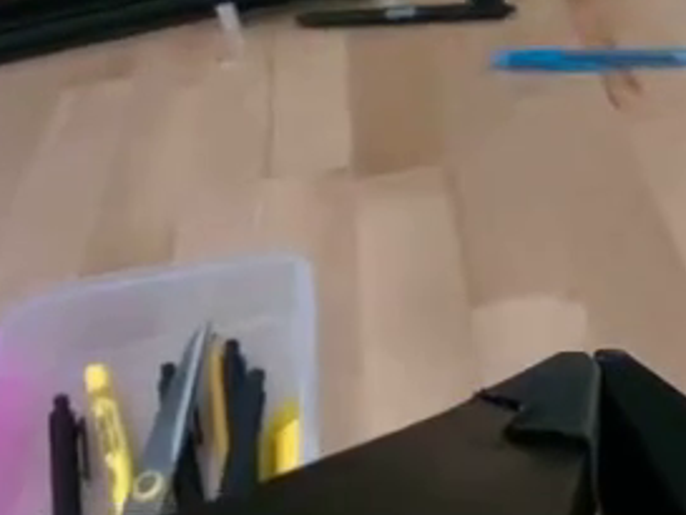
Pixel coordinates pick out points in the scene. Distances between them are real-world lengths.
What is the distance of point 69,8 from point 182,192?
224mm

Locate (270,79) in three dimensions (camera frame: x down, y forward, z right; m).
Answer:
(-0.108, 0.508, -0.041)

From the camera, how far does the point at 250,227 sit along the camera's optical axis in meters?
0.420

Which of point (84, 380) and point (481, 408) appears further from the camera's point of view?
point (84, 380)

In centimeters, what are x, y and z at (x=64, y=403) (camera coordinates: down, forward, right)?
(6.0, 36.0, -11.1)

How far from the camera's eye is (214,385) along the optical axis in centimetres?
34.8

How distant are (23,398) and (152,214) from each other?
0.121 metres

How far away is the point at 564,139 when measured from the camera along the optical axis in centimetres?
40.2

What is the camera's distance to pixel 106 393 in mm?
357

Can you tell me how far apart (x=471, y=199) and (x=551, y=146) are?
5.2cm

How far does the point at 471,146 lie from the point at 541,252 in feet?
0.279

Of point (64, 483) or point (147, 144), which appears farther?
point (147, 144)

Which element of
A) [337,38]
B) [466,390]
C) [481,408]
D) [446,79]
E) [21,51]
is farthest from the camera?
[21,51]

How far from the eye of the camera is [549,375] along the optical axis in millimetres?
93

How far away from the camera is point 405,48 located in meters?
0.494

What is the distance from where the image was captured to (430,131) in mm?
435

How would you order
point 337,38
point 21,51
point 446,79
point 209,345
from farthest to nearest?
point 21,51
point 337,38
point 446,79
point 209,345

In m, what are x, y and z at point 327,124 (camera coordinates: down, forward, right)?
(-0.074, 0.462, -0.006)

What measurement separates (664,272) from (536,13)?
0.221m

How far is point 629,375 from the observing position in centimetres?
9.0

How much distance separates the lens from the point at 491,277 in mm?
355

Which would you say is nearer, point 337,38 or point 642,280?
point 642,280

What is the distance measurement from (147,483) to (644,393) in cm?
26.0
